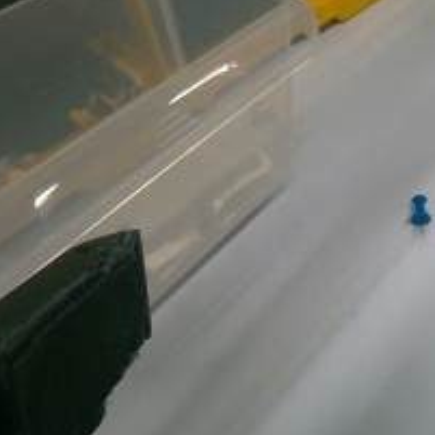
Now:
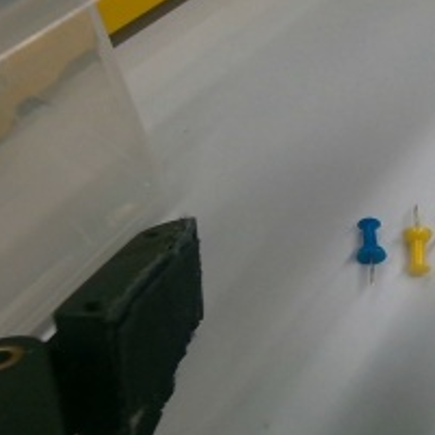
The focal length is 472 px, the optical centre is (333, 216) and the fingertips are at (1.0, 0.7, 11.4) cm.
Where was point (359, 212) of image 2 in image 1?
[413, 191]
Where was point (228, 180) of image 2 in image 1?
[326, 166]
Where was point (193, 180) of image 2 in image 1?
[304, 165]
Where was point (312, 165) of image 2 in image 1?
[381, 159]
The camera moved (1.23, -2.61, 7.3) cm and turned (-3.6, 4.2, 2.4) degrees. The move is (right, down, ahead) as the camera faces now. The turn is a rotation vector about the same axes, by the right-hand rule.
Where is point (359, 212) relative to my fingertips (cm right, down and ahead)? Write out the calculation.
In image 1: (413, 191)
Lens distortion: small
Corrected for the turn = (413, 191) rotated by (3.6, -4.2, -2.4) degrees = (376, 159)
Disparity in y = 159 - 212 = -53 px
Pixels from centre = 159 - 216 = -57 px
Depth = (focal length * move down - pixels from centre * move ahead) / disparity = (472 * (-2.61) - (-57) * 7.3) / (-53) = (-1231.92 - (-416.1)) / (-53) = -815.82 / (-53) = 15.4 cm
Right of the camera = (x - centre x) * depth / focal length = (359 - 333) * 15.4 / 472 = 0.8 cm
Down from the camera = (y - centre y) * depth / focal length = (212 - 216) * 15.4 / 472 = -0.1 cm
From the fingertips = (right, down, depth) - fingertips = (0.8, -0.1, 15.4) - (1.0, 0.7, 11.4) = (-0.2, -0.8, 4.0) cm
Between the fingers? no
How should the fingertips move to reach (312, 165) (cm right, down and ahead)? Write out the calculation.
In image 1: (381, 159)
Lens distortion: small
Corrected for the turn = (381, 159) rotated by (3.6, -4.2, -2.4) degrees = (343, 128)
Disparity in y = 128 - 165 = -37 px
Pixels from centre = 128 - 216 = -88 px
Depth = (focal length * move down - pixels from centre * move ahead) / disparity = (472 * (-2.61) - (-88) * 7.3) / (-37) = (-1231.92 - (-642.4)) / (-37) = -589.52 / (-37) = 15.9 cm
Right of the camera = (x - centre x) * depth / focal length = (312 - 333) * 15.9 / 472 = -0.7 cm
Down from the camera = (y - centre y) * depth / focal length = (165 - 216) * 15.9 / 472 = -1.7 cm
From the fingertips = (right, down, depth) - fingertips = (-0.7, -1.7, 15.9) - (1.0, 0.7, 11.4) = (-1.7, -2.4, 4.5) cm
Between the fingers? no
